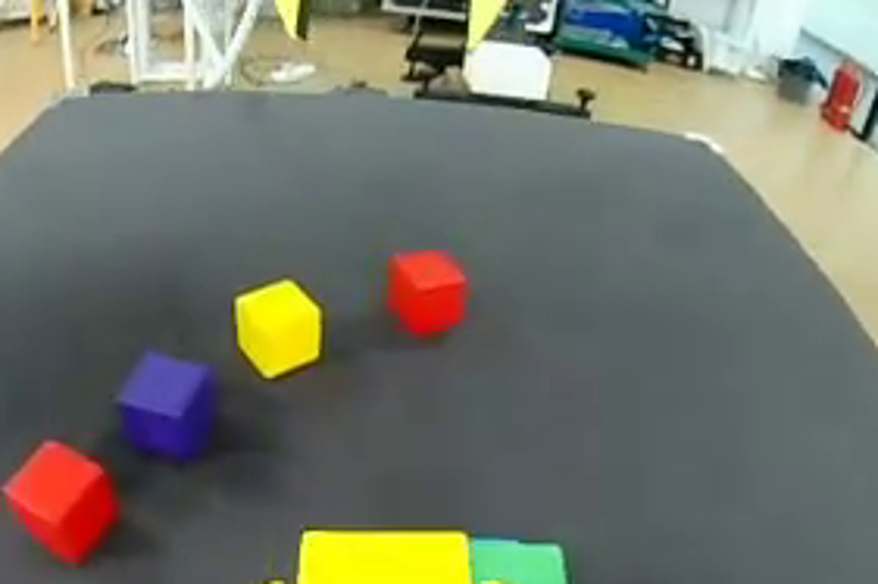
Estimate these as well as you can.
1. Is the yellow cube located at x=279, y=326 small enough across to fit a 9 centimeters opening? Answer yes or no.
Yes.
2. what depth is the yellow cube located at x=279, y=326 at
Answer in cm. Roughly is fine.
30 centimeters.
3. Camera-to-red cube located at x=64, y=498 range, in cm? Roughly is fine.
21 centimeters.
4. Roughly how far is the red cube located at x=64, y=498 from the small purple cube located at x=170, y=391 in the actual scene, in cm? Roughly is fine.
6 centimeters.
